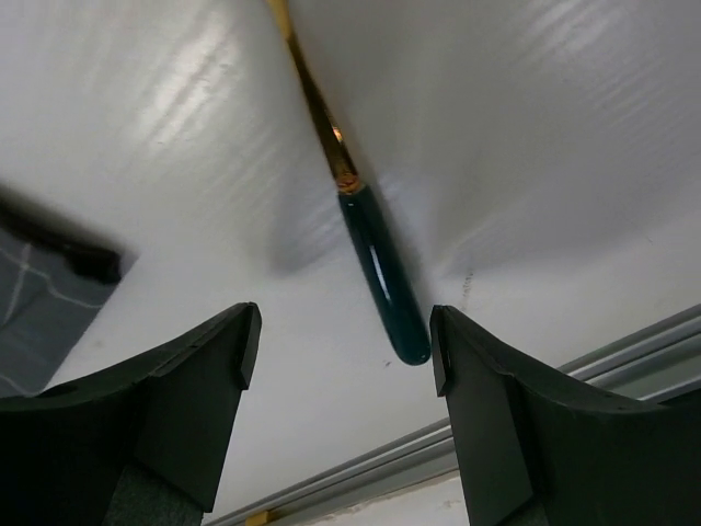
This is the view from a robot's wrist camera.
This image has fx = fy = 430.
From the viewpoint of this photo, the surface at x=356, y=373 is 21 centimeters away.
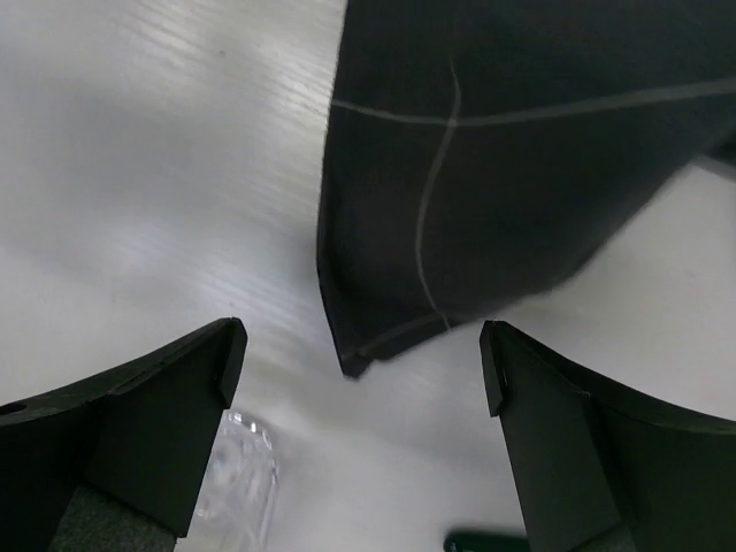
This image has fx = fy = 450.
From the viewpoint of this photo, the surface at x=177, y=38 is 18 centimeters away.
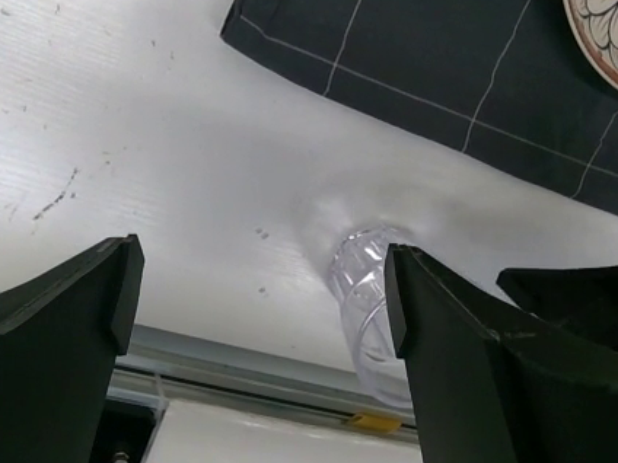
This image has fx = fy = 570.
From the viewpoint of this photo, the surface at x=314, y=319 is 40 centimeters away.
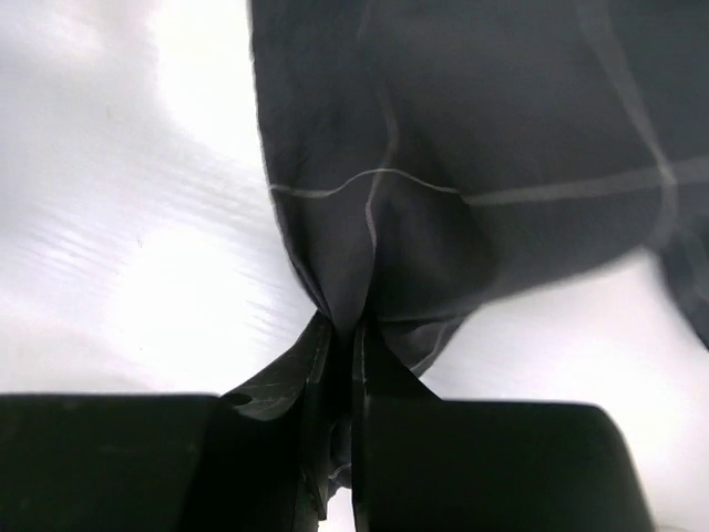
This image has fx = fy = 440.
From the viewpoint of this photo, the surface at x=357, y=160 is 18 centimeters away.
